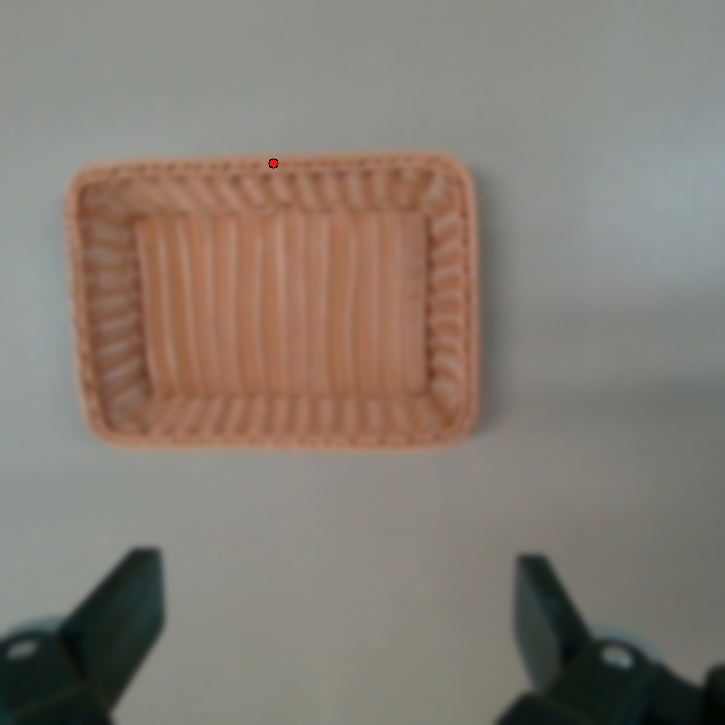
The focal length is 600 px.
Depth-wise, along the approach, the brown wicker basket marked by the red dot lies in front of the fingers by 0.345m.
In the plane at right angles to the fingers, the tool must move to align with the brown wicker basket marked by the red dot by 0.076m to the left and 0.195m up.
